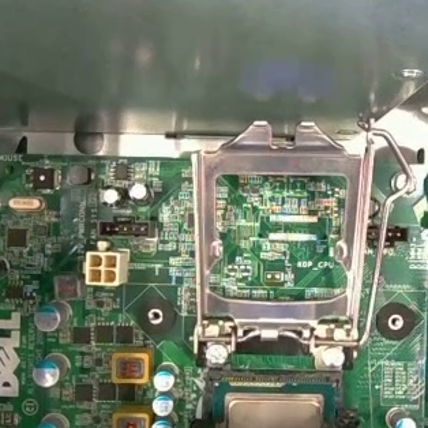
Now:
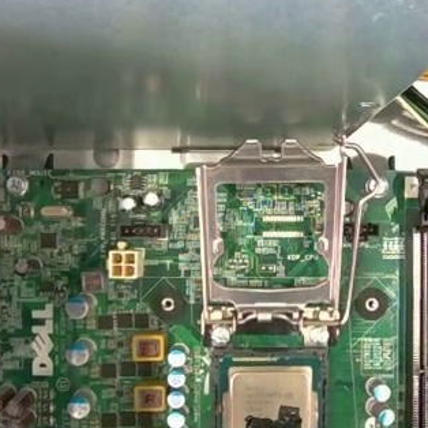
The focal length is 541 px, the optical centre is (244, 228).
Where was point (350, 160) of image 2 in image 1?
[377, 150]
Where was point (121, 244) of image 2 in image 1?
[102, 244]
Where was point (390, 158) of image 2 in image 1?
[419, 151]
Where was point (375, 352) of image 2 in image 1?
[398, 378]
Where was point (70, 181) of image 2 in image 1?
[44, 169]
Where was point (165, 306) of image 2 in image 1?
[152, 318]
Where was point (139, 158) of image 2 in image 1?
[127, 144]
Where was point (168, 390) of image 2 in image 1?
[153, 418]
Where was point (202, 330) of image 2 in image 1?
[195, 348]
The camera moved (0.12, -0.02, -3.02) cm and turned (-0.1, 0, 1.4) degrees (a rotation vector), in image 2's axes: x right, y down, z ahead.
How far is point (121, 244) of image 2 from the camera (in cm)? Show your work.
Same point in image 1: (102, 244)
Lens distortion: small
With the camera's turn undone = (102, 244) rotated by (0.1, 0, -1.4) degrees = (102, 247)
Disparity in x = 102 - 121 = -19 px
Pixels from centre = 102 - 244 = -142 px
Depth = (focal length · move right - pixels from centre · move ahead) / disparity = (541 · 0.12 - (-142) · (-3.02)) / (-19) = (64.92 - 428.84) / (-19) = -363.92 / (-19) = 19.2 cm
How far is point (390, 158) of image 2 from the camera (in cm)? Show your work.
Same point in image 1: (419, 151)
Lens distortion: small
With the camera's turn undone = (419, 151) rotated by (0.1, 0, -1.4) degrees = (417, 146)
Disparity in x = 417 - 390 = 27 px
Pixels from centre = 417 - 244 = 173 px
Depth = (focal length · move right - pixels from centre · move ahead) / disparity = (541 · 0.12 - 173 · (-3.02)) / 27 = (64.92 - (-522.46)) / 27 = 587.38 / 27 = 21.8 cm
